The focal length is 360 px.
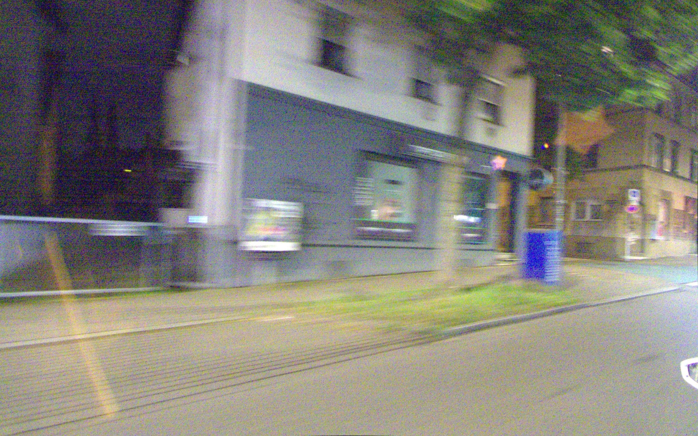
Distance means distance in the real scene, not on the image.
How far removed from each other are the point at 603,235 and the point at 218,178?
72.2 feet

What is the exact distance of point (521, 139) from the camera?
42.6ft

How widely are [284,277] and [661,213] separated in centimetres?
2470

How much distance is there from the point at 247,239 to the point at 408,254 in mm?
4654

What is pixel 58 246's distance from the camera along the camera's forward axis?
10361 millimetres

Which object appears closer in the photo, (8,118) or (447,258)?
(447,258)

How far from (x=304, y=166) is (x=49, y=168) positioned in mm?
33000

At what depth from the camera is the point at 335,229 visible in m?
8.90

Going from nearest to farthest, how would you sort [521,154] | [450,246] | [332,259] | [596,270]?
[450,246] → [332,259] → [596,270] → [521,154]

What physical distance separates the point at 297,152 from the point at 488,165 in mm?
7046

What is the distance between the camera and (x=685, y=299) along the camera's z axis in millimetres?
7936

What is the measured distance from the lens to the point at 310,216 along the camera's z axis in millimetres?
8509

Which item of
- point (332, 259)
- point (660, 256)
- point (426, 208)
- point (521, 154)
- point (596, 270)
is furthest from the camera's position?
point (660, 256)

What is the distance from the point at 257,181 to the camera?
25.6 feet

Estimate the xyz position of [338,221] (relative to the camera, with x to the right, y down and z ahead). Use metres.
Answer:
(-0.33, 0.01, 8.94)

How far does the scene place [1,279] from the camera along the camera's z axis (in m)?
6.69

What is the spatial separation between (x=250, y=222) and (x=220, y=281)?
4.48 feet

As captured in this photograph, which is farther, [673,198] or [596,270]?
[673,198]

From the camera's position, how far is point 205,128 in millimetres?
10362

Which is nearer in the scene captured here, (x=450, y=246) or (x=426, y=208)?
(x=450, y=246)

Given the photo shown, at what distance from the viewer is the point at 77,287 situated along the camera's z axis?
685 centimetres

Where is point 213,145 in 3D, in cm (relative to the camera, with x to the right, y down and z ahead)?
(-352, -185, 913)

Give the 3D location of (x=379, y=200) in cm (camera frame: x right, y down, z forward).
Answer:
(78, -55, 999)
